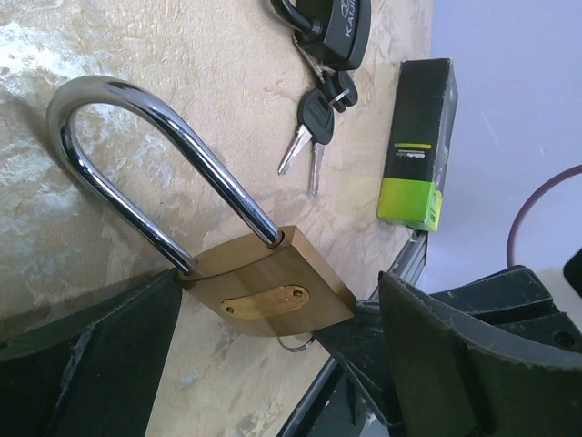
Input: If the gripper ignored the item closer to the image's bottom edge, which of the key near (294, 342) or the black padlock near (335, 27) would it pick?
Output: the black padlock
Input: Of the key near (294, 342) and the brass padlock near (267, 292), is the brass padlock near (267, 292) the one that isn't nearer the camera?
Output: no
Input: Scrolling through this picture from its lower end, which of the brass padlock near (267, 292) or the black padlock near (335, 27) do you come across first?
Output: the brass padlock
Input: Does the black padlock near (335, 27) fall short of being as far from the camera as the brass padlock near (267, 292)?
Output: no
